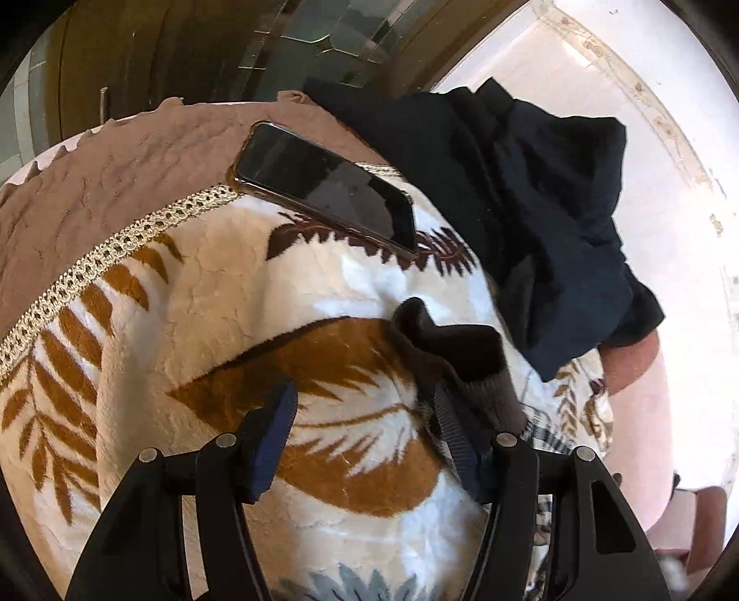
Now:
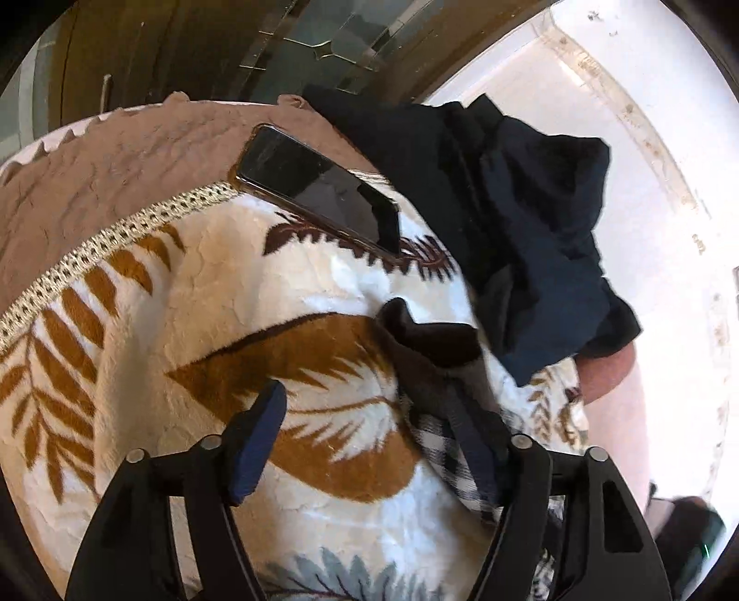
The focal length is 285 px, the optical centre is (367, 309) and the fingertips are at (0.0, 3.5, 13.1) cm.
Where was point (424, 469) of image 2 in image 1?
[446, 477]
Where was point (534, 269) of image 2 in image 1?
[555, 258]
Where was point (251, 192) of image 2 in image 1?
[251, 193]
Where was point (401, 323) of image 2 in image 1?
[417, 326]
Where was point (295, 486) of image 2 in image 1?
[309, 503]
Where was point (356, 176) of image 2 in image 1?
[365, 170]
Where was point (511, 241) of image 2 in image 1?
[530, 229]
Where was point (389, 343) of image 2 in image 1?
[406, 347]
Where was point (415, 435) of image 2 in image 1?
[437, 445]
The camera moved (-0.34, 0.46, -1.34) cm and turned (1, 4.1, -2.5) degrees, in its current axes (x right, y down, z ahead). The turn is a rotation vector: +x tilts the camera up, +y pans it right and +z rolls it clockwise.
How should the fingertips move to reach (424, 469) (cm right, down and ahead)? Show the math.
Match in image 1: (446, 477)
Lens distortion: too large to triangulate
Estimated depth: about 18.1 cm
Right of the camera: about 4.1 cm
Down from the camera: about 11.6 cm
From the fingertips = (right, down, depth) - fingertips = (4.1, 11.6, 18.1) - (0.0, 3.5, 13.1) = (4.1, 8.1, 5.0) cm
If I closed now, would that point be between the fingertips? no
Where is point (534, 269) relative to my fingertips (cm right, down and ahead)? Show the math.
Match in image 1: (555, 258)
Lens distortion: too large to triangulate
Estimated depth: about 26.5 cm
Right of the camera: about 17.8 cm
Down from the camera: about -4.3 cm
From the fingertips = (right, down, depth) - fingertips = (17.8, -4.3, 26.5) - (0.0, 3.5, 13.1) = (17.8, -7.8, 13.4) cm
If I closed now, would that point be between the fingertips? no
